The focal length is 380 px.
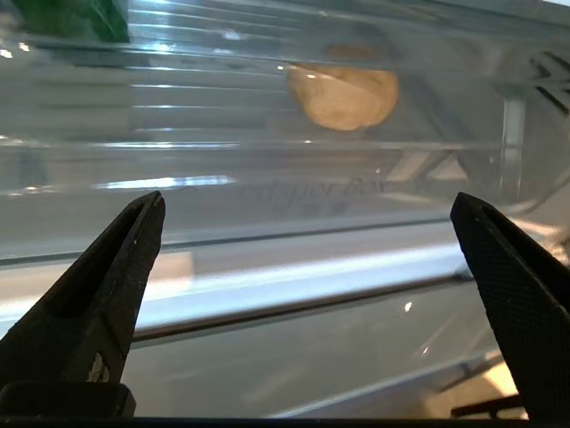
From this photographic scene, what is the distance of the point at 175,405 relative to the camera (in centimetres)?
22.1

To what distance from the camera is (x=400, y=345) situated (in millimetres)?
288

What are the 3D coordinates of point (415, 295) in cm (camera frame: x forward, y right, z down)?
(32.0, 10.7, 6.7)

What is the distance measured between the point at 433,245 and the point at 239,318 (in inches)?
6.19

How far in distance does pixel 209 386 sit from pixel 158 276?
75 millimetres

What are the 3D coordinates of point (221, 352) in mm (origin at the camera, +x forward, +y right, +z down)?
(247, -41, 88)

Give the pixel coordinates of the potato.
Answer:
(342,95)

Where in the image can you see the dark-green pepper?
[72,18]

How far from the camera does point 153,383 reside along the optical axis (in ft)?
0.737

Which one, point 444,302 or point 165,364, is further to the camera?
point 444,302

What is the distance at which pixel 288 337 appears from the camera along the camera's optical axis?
10.47 inches

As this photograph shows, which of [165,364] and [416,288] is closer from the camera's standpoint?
[165,364]

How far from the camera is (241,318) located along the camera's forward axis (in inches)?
10.43

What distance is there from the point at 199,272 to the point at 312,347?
0.323ft

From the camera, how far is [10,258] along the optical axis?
0.622 ft

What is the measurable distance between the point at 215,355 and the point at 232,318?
0.092 feet

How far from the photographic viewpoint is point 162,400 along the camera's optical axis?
0.724 feet

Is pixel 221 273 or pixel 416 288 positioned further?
pixel 416 288

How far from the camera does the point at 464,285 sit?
342mm
